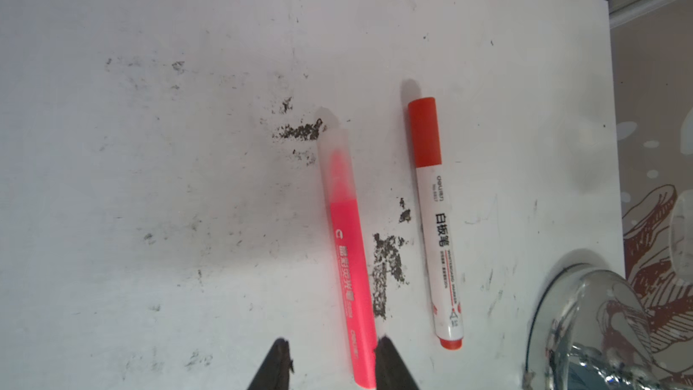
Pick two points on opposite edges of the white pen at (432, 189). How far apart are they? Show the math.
Real size ≈ 14.9 cm
Opposite edges: (421, 98), (453, 350)
Apparent size = sqrt((453 - 421)^2 + (350 - 98)^2) = 254 px
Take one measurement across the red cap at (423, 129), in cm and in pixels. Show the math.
Real size ≈ 3.8 cm
Opposite edges: (420, 98), (427, 166)
Apparent size = sqrt((427 - 420)^2 + (166 - 98)^2) = 68 px
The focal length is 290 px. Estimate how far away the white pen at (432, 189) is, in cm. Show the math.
Distance from the camera = focal length * real size / apparent size = 290 * 14.9 / 254 = 17.0 cm
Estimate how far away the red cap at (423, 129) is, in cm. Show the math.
Distance from the camera = focal length * real size / apparent size = 290 * 3.8 / 68 = 16.2 cm
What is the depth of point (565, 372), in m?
0.209
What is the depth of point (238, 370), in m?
0.137
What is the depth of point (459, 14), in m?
0.205
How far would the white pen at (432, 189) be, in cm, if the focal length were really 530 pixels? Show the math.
Distance from the camera = focal length * real size / apparent size = 530 * 14.9 / 254 = 31.1 cm
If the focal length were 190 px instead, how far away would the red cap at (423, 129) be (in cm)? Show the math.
Distance from the camera = focal length * real size / apparent size = 190 * 3.8 / 68 = 10.6 cm
